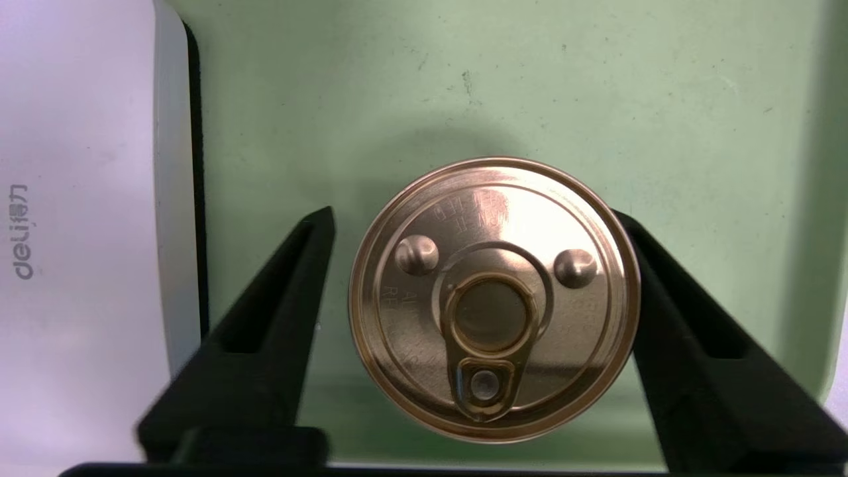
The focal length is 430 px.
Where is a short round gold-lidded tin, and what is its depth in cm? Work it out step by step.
Position in the image: (495, 275)
Edge pixels: (393, 400), (597, 196)
Span in the image = √((597 − 393)² + (400 − 196)²) = 288 px
Real span ≈ 6.6 cm
Depth = focal length × real span / span in the image = 430 × 6.6 / 288 = 9.9 cm
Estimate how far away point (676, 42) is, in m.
0.12
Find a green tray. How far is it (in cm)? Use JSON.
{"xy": [670, 97], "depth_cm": 12.7}
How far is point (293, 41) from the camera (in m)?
0.13
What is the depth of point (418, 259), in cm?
9.8
